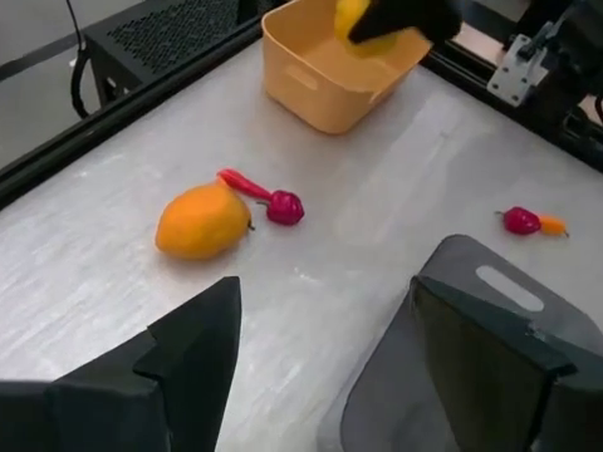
Q: is it lined up with the yellow basket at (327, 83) within 0.032 meters or not
A: no
Q: Left/right offset of the yellow fruit at (204, 221) with respect to the end effector, in m?
A: left 0.076 meters
Q: Give the along-axis distance from the fingertip plane to the yellow basket. Report lengths in m.
A: 0.333 meters
Q: Question for the scene: gripper goes 0.1 meters ahead in its facing direction — is the yellow fruit at (204, 221) still beyond it?
A: yes
